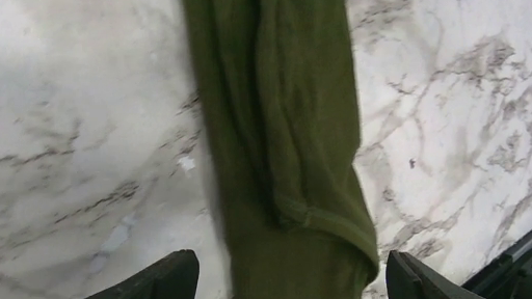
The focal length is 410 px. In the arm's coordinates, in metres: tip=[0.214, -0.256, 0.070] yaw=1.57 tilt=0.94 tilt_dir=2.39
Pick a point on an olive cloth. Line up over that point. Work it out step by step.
Olive cloth: at (267, 22)
Going straight down, the gripper lands at: (210, 228)
Offset right in the picture ≈ 0.018 m
Offset up in the picture ≈ 0.088 m
Picture right, in the arm's axes = (cos(yaw), sin(yaw)) = (cos(1.57), sin(1.57)) = (0.001, 1.000)
Picture up, in the arm's axes = (-sin(yaw), cos(yaw)) = (-1.000, 0.001)
Move = offset right × picture right + offset up × picture up = 0.018 × (0.001, 1.000) + 0.088 × (-1.000, 0.001) = (-0.088, 0.018) m
Target = tip + move = (0.214, -0.256) + (-0.088, 0.018) = (0.126, -0.238) m
Length of the move = √((-0.088)² + 0.018²) = 0.090 m
Lined up before moving (within 0.02 m)? 0.090 ≥ 0.02, so no
